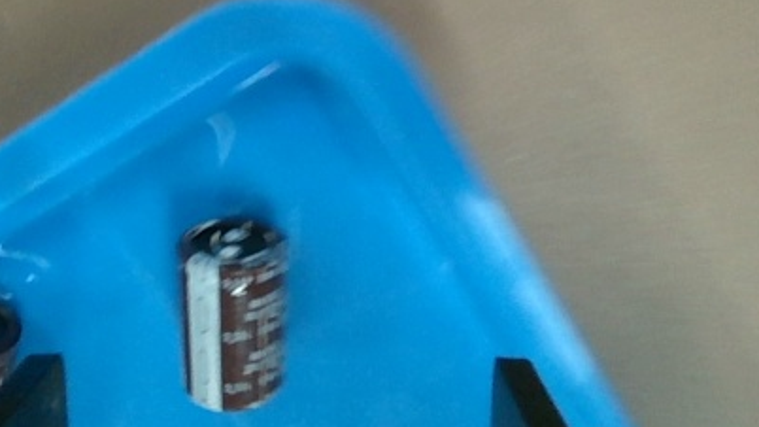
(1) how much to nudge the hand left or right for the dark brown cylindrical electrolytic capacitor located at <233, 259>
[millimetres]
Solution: left by 15
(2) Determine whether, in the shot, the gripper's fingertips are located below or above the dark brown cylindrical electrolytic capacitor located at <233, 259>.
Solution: below
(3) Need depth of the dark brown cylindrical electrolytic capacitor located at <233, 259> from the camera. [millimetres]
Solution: 205
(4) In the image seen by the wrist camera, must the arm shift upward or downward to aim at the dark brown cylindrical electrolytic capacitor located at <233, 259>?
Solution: up
